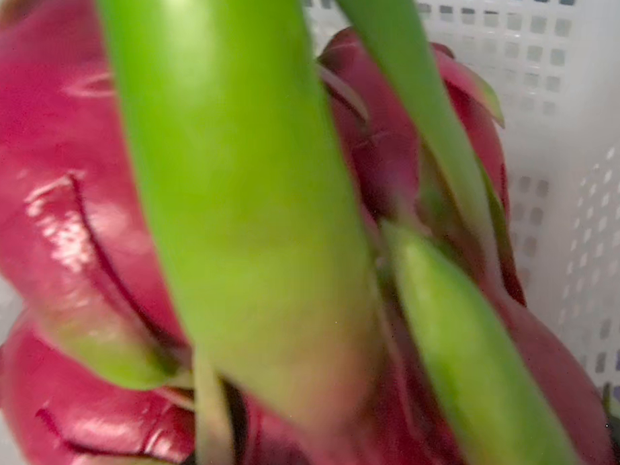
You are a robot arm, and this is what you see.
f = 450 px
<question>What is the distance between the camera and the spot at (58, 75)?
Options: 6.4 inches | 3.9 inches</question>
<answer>3.9 inches</answer>
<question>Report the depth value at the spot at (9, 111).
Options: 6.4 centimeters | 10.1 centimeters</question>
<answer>10.1 centimeters</answer>
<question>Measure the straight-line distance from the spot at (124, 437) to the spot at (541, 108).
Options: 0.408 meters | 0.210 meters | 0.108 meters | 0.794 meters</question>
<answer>0.210 meters</answer>
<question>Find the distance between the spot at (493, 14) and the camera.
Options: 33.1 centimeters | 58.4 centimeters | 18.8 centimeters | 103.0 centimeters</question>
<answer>18.8 centimeters</answer>
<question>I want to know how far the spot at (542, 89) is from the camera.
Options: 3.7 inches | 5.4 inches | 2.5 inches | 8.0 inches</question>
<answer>8.0 inches</answer>
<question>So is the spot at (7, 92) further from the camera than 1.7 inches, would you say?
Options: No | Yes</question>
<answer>Yes</answer>
